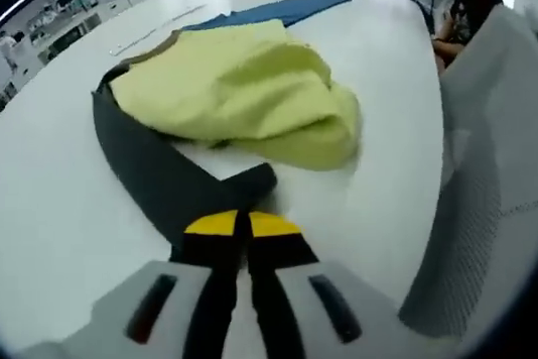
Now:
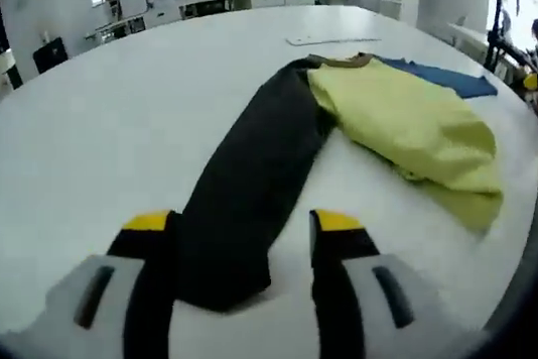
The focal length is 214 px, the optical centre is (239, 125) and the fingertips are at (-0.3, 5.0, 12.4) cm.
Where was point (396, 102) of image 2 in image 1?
[189, 70]
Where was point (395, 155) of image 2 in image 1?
[184, 131]
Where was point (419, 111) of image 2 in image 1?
[211, 68]
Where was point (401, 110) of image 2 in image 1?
[190, 77]
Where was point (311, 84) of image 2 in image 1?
[114, 94]
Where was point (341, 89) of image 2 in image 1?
[131, 86]
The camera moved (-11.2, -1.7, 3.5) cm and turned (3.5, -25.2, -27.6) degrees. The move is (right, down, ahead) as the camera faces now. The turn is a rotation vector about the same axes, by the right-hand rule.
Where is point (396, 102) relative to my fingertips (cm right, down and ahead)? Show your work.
Match in image 1: (189, 70)
Lens distortion: too large to triangulate
Depth by eye ≈ 21.1 cm
Right of the camera ≈ 19.4 cm
Down from the camera ≈ -2.8 cm
Offset = (right, down, depth) - fingertips = (19.4, -2.8, 21.1) - (-0.3, 5.0, 12.4) = (19.7, -7.8, 8.7) cm
Is that point where the fingertips would close? no
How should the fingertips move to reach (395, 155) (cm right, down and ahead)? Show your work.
Match in image 1: (184, 131)
Lens distortion: too large to triangulate
Depth by eye ≈ 15.6 cm
Right of the camera ≈ 14.3 cm
Down from the camera ≈ 2.8 cm
Offset = (right, down, depth) - fingertips = (14.3, 2.8, 15.6) - (-0.3, 5.0, 12.4) = (14.6, -2.2, 3.2) cm
Is that point where the fingertips would close? no
